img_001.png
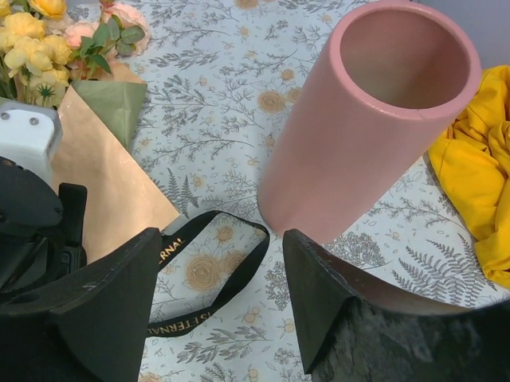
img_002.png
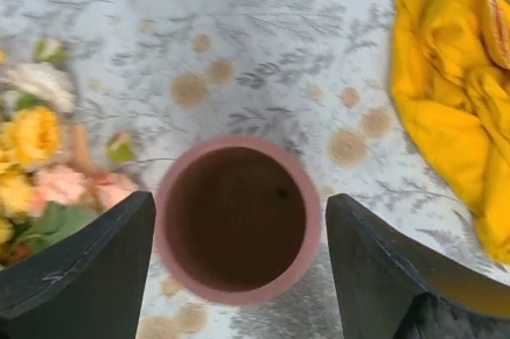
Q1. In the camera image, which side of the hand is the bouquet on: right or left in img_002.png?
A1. left

